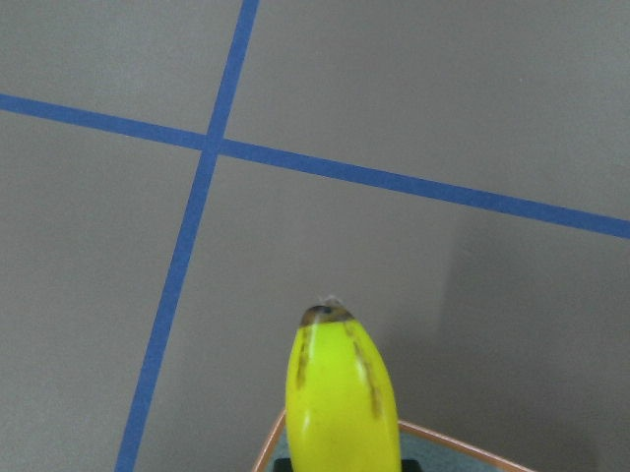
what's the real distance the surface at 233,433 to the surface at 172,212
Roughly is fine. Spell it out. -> Twelve centimetres.
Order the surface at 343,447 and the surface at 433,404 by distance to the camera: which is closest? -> The surface at 343,447.
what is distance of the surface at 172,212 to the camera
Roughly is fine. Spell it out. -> Twenty-five centimetres.
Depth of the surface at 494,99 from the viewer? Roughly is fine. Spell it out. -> Twenty-four centimetres.
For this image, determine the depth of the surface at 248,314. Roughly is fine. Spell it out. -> Twenty-four centimetres.
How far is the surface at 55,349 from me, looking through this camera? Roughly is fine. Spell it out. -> Twenty-five centimetres.
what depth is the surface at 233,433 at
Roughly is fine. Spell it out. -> Twenty-four centimetres.
